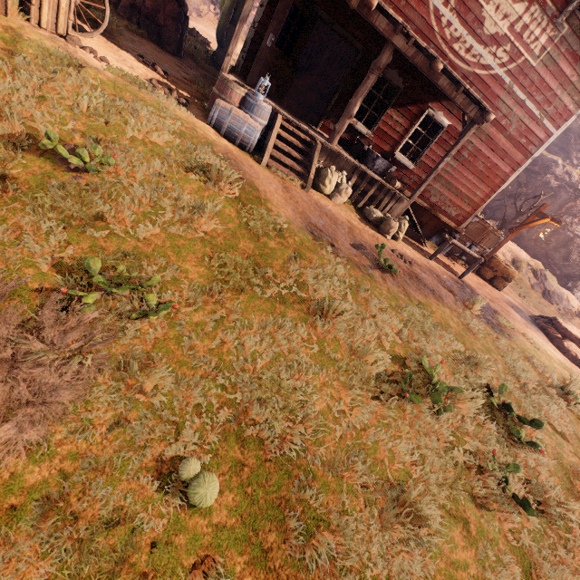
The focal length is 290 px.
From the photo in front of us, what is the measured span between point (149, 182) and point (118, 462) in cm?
326

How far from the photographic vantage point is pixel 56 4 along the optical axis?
470 centimetres

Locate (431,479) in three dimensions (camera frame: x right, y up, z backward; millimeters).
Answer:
(1568, -2100, -3207)

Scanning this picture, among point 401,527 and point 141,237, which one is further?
point 141,237

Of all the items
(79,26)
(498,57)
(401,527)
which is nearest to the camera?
(401,527)

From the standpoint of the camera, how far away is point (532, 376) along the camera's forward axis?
6191 mm

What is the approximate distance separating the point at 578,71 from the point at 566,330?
8.64 metres

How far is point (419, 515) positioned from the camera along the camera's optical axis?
2.79 metres

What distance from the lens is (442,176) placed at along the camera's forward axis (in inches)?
412

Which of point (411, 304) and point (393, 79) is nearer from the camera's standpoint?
point (411, 304)

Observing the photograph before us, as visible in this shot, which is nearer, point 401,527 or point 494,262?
point 401,527

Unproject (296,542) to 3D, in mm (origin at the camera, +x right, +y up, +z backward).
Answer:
(54, -1999, -2297)

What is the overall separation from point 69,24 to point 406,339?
7757mm

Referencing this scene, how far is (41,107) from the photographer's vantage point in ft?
11.9

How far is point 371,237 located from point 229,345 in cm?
527

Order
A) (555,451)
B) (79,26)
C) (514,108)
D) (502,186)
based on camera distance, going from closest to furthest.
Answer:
(555,451)
(79,26)
(514,108)
(502,186)

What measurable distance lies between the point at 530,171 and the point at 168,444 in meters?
31.1

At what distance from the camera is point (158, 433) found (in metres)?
2.38

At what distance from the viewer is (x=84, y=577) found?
5.92 feet

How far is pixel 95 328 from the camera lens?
254 centimetres

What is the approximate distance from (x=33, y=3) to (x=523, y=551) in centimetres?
984

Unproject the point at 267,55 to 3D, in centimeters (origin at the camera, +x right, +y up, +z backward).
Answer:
(-55, 583, -721)

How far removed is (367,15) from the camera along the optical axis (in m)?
6.16
